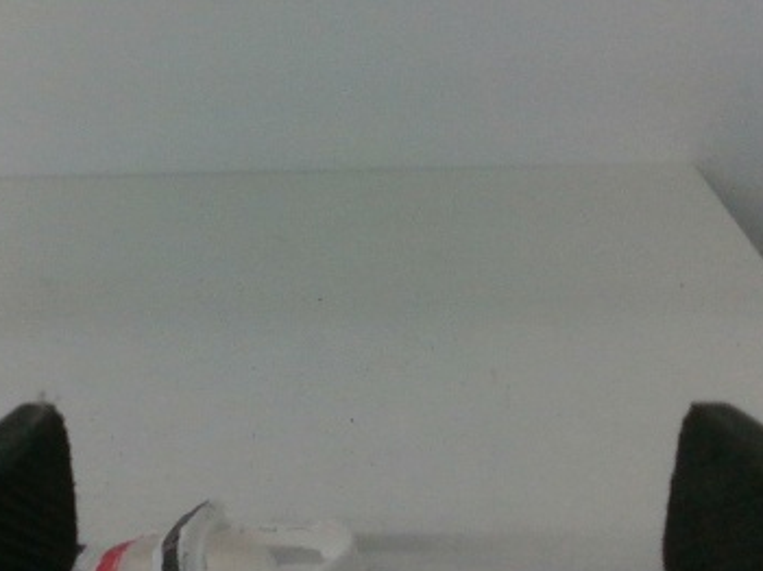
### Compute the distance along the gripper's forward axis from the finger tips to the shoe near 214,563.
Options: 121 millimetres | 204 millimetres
121 millimetres

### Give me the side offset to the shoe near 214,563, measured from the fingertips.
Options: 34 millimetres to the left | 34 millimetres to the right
34 millimetres to the left

